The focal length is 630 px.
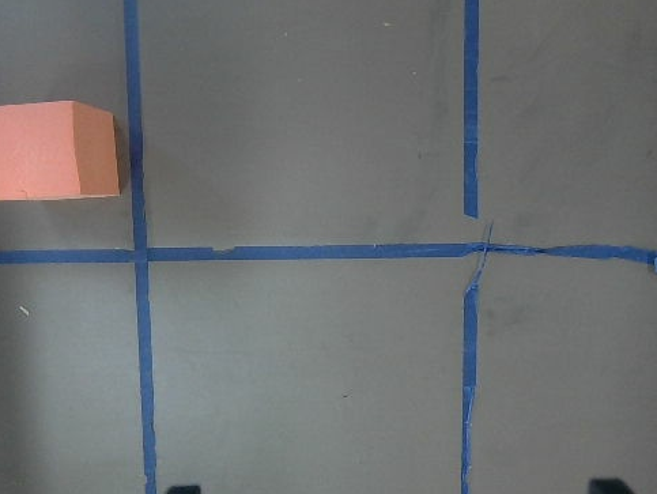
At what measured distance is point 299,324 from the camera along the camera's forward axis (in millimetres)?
471

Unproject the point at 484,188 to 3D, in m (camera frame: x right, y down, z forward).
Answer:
(0.112, -0.042, 0.453)

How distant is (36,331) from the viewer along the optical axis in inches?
19.25

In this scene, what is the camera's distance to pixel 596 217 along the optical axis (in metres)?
0.45

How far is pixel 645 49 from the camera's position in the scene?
0.44 m

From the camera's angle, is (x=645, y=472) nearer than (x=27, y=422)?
Yes

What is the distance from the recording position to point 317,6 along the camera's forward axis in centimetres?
45.5

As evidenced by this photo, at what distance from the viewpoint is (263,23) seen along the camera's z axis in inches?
18.08

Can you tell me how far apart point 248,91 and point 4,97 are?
184mm

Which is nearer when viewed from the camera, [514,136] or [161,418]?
[514,136]

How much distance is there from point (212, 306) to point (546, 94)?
28.6cm

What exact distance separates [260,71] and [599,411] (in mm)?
351

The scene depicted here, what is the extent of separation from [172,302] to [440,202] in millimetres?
213

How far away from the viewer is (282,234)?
18.43 inches

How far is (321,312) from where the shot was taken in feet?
1.54

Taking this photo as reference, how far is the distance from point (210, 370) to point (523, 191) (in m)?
0.27

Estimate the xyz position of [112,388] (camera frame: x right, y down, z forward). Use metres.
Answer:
(-0.167, 0.109, 0.487)

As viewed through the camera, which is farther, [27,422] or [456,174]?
[27,422]

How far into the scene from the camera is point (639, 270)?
44.8 cm

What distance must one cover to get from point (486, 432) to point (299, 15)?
13.11 inches

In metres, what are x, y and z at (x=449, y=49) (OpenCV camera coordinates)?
(0.085, -0.139, 0.449)
